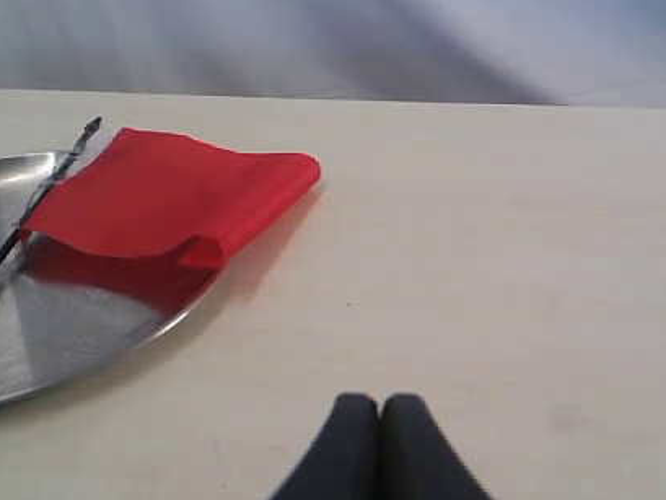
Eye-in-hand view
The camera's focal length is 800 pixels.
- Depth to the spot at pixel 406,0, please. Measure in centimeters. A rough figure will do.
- 108 centimeters
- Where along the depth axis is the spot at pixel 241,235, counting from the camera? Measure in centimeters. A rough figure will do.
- 45 centimeters
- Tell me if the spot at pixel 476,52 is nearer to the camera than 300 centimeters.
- Yes
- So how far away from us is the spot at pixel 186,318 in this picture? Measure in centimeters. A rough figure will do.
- 44 centimeters
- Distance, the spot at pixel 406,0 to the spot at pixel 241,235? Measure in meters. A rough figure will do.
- 0.73 meters
